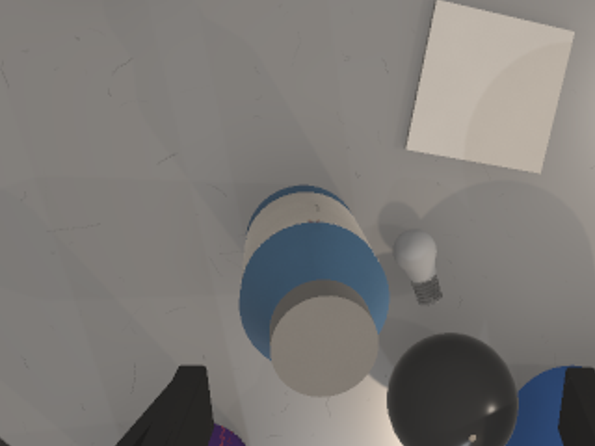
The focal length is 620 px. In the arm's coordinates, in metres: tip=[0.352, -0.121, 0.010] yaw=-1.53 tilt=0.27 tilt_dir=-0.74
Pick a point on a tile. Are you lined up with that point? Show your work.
Tile: pixel (488, 88)
Where the gripper would land: (357, 318)
Gap right in the image ≈ 0.072 m
Gap up in the image ≈ 0.058 m
Image right, in the arm's axes = (cos(yaw), sin(yaw)) = (cos(-1.53), sin(-1.53)) = (0.041, -0.999)
Image up, in the arm's axes = (-sin(yaw), cos(yaw)) = (0.999, 0.041)
Move = gap right · image right + gap up · image up = 0.072 · (0.041, -0.999) + 0.058 · (0.999, 0.041) = (0.061, -0.070) m
Goal = tip + move = (0.352, -0.121) + (0.061, -0.070) = (0.413, -0.191) m
Length of the move = √(0.061² + (-0.070)²) = 0.093 m
Lined up (within 0.02 m)? 0.093 ≥ 0.02, so no
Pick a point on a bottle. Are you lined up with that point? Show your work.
Bottle: pixel (313, 290)
Where the gripper would land: (357, 318)
Gap right in the image ≈ -0.012 m
Gap up in the image ≈ 0.007 m
Image right, in the arm's axes = (cos(yaw), sin(yaw)) = (cos(-1.53), sin(-1.53)) = (0.041, -0.999)
Image up, in the arm's axes = (-sin(yaw), cos(yaw)) = (0.999, 0.041)
Move = gap right · image right + gap up · image up = -0.012 · (0.041, -0.999) + 0.007 · (0.999, 0.041) = (0.007, 0.012) m
Goal = tip + move = (0.352, -0.121) + (0.007, 0.012) = (0.359, -0.109) m
Length of the move = √(0.007² + 0.012²) = 0.014 m
Lined up (within 0.02 m)? 0.014 < 0.02, so yes
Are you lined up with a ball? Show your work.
Ball: pixel (452, 402)
Where the gripper would land: (357, 318)
Gap right in the image ≈ 0.045 m
Gap up in the image ≈ -0.062 m
Image right, in the arm's axes = (cos(yaw), sin(yaw)) = (cos(-1.53), sin(-1.53)) = (0.041, -0.999)
Image up, in the arm's axes = (-sin(yaw), cos(yaw)) = (0.999, 0.041)
Move = gap right · image right + gap up · image up = 0.045 · (0.041, -0.999) + (-0.062) · (0.999, 0.041) = (-0.060, -0.047) m
Goal = tip + move = (0.352, -0.121) + (-0.060, -0.047) = (0.292, -0.168) m
Length of the move = √((-0.060)² + (-0.047)²) = 0.076 m
Lined up (within 0.02 m)? 0.076 ≥ 0.02, so no
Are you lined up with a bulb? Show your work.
Bulb: pixel (419, 264)
Where the gripper would land: (357, 318)
Gap right in the image ≈ 0.039 m
Gap up in the image ≈ -0.016 m (measured parallel to the ground, though from here the point appears above the landing spot)
Image right, in the arm's axes = (cos(yaw), sin(yaw)) = (cos(-1.53), sin(-1.53)) = (0.041, -0.999)
Image up, in the arm's axes = (-sin(yaw), cos(yaw)) = (0.999, 0.041)
Move = gap right · image right + gap up · image up = 0.039 · (0.041, -0.999) + (-0.016) · (0.999, 0.041) = (-0.014, -0.040) m
Goal = tip + move = (0.352, -0.121) + (-0.014, -0.040) = (0.338, -0.161) m
Length of the move = √((-0.014)² + (-0.040)²) = 0.042 m
Lined up (within 0.02 m)? 0.042 ≥ 0.02, so no
